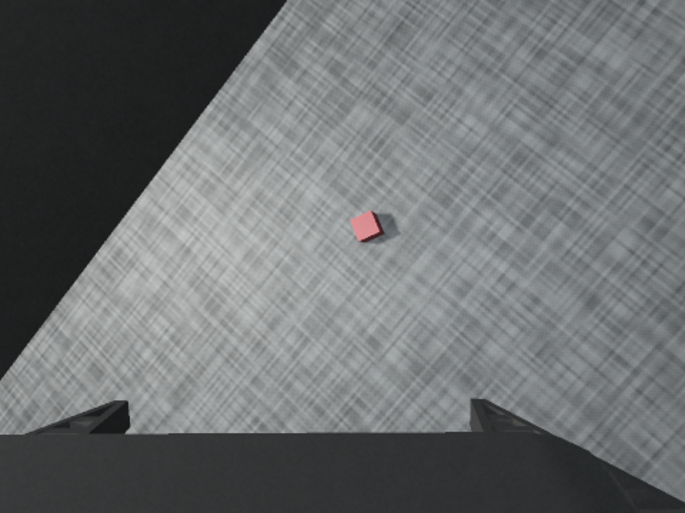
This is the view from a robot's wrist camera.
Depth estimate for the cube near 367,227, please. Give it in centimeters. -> 41.6
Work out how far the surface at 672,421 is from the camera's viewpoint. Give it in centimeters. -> 35.9
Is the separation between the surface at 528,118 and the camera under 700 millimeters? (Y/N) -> Y
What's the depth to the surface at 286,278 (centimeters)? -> 45.4
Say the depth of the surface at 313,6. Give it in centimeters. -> 46.0
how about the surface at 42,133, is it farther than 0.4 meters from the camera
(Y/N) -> Y
